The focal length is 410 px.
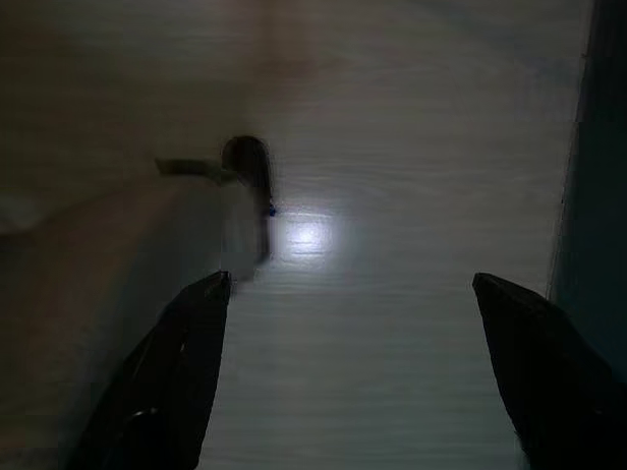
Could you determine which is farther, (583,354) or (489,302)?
(489,302)

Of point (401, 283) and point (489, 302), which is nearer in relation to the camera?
point (489, 302)

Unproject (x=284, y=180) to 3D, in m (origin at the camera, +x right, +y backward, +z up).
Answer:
(-0.041, -0.577, 0.076)

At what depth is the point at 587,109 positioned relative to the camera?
1.864 feet

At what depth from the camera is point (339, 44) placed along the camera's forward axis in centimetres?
53.6

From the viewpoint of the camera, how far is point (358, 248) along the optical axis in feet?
1.958

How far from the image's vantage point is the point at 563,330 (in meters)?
0.079

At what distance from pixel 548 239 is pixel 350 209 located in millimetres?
298

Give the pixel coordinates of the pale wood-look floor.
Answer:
(400,145)

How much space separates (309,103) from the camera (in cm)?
54.9

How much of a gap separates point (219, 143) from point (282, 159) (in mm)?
88

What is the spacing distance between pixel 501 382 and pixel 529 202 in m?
0.569

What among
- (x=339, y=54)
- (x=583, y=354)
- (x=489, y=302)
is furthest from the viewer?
(x=339, y=54)

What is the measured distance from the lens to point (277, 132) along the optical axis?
1.834 feet

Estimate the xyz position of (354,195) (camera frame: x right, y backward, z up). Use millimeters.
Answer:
(57, -577, 55)

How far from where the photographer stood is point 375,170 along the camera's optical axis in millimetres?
570

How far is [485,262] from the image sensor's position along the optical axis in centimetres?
60.9

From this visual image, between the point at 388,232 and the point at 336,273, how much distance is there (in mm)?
96
